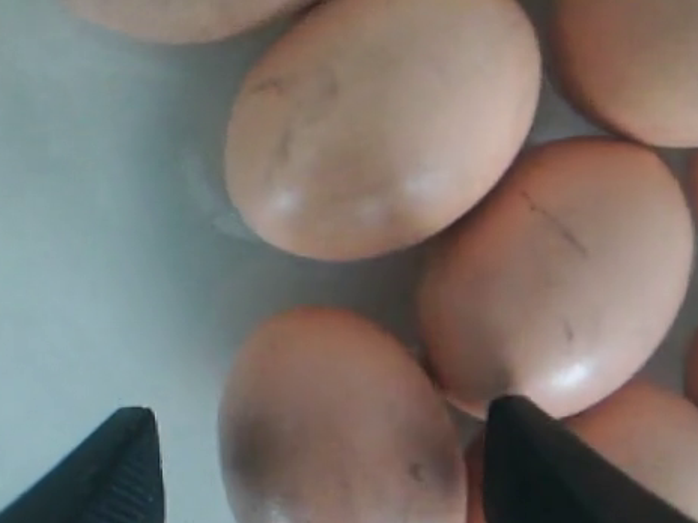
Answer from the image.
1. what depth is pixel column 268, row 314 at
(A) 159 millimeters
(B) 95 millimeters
(A) 159 millimeters
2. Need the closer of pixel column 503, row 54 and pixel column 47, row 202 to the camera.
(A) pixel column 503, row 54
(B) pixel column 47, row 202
(A) pixel column 503, row 54
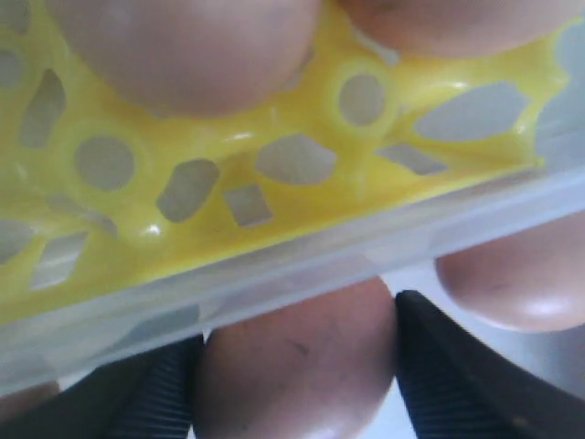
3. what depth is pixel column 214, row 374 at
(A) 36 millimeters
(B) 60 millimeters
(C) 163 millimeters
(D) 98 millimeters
(D) 98 millimeters
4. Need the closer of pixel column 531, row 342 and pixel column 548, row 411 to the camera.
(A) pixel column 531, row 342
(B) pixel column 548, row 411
(B) pixel column 548, row 411
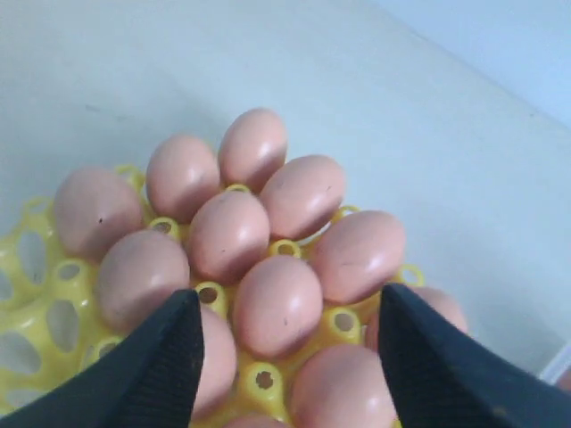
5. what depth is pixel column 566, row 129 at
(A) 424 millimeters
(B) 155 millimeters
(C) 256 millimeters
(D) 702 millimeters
(A) 424 millimeters
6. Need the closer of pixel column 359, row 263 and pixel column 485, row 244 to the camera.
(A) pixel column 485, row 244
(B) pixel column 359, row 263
(B) pixel column 359, row 263
